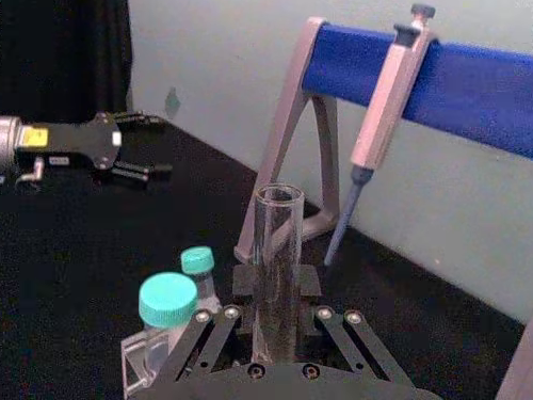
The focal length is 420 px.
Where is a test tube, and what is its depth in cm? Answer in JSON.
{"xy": [277, 228], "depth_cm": 13.6}
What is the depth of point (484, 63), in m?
0.310
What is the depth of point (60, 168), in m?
0.433
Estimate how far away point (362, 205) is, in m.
0.565
